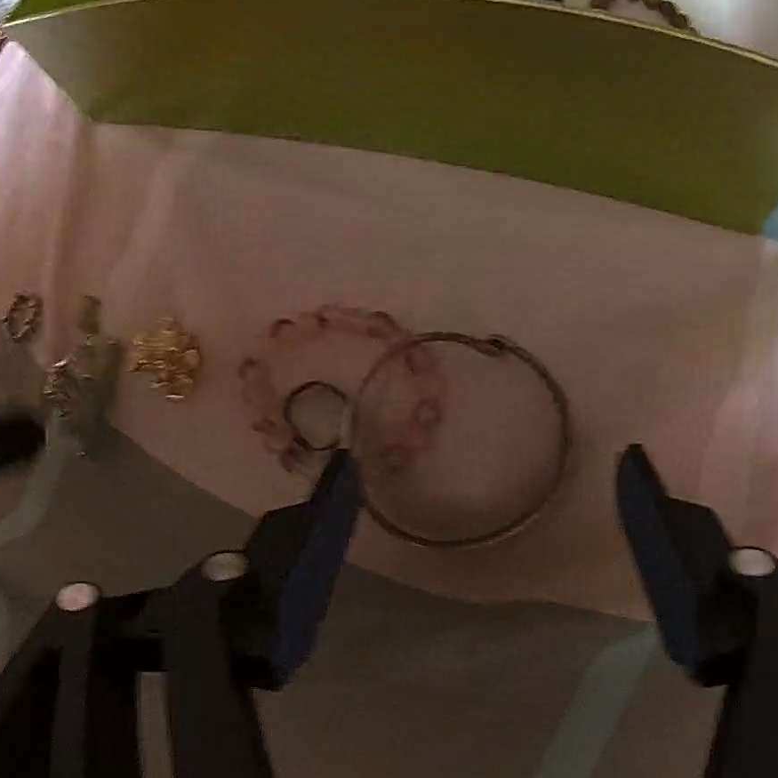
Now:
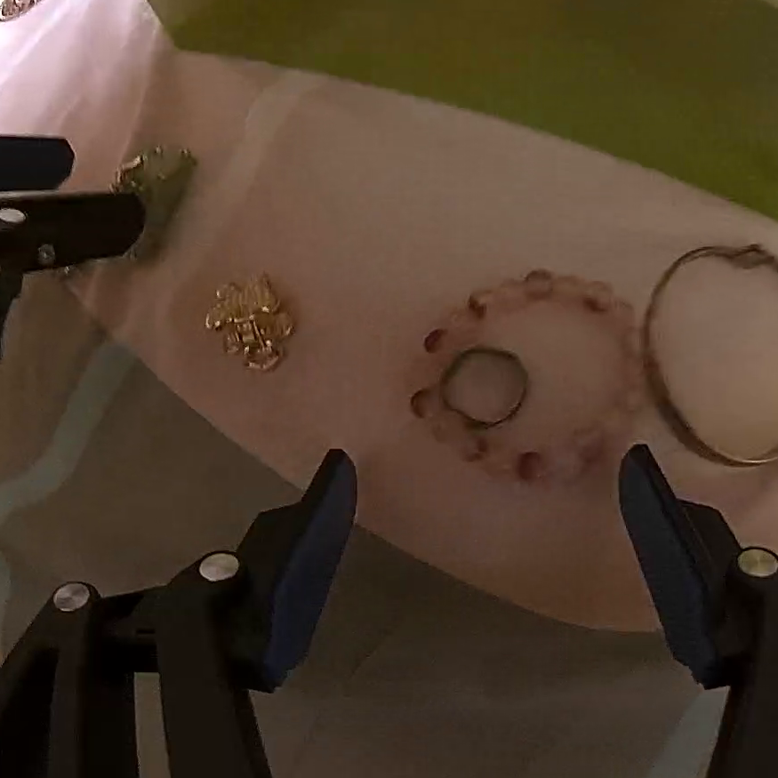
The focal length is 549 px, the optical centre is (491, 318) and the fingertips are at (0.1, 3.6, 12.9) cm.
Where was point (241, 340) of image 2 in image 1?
[158, 377]
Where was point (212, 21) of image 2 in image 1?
[117, 98]
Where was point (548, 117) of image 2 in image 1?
[407, 144]
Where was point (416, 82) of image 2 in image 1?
[295, 128]
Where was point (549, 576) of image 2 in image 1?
[437, 555]
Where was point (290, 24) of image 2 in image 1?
[184, 92]
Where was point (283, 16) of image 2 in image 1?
[170, 88]
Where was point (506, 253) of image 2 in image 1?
[380, 276]
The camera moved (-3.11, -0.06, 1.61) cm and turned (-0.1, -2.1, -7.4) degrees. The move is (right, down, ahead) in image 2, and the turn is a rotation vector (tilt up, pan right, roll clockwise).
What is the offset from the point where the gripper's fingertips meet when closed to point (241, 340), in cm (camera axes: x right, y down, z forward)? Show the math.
In image 1: (158, 377)
Lens distortion: too large to triangulate
Depth by eye ≈ 13.1 cm
Right of the camera ≈ -6.5 cm
Down from the camera ≈ 0.6 cm
From the fingertips = (right, down, depth) − fingertips = (-6.5, 0.6, 13.1) − (0.1, 3.6, 12.9) = (-6.6, -3.0, 0.2) cm
Is that point where the fingertips would close? no
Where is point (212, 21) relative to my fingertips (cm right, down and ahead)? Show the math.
In image 1: (117, 98)
Lens distortion: too large to triangulate
Depth by eye ≈ 15.1 cm
Right of the camera ≈ -9.7 cm
Down from the camera ≈ -10.3 cm
From the fingertips = (right, down, depth) − fingertips = (-9.7, -10.3, 15.1) − (0.1, 3.6, 12.9) = (-9.8, -13.9, 2.2) cm
Is that point where the fingertips would close? no
